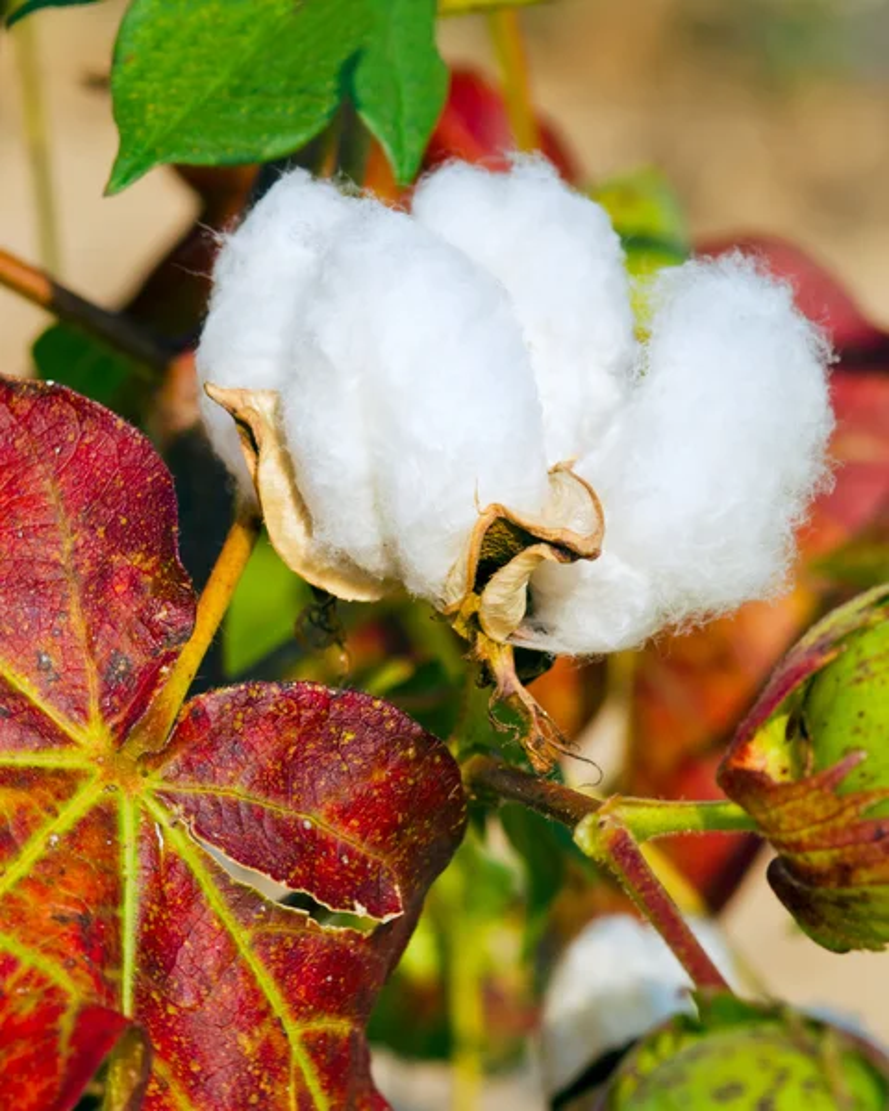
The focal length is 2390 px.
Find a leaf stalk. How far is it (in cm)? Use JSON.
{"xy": [200, 634], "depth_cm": 31.9}
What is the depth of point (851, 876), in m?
0.295
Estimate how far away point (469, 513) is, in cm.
29.9
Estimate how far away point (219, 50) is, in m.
0.348
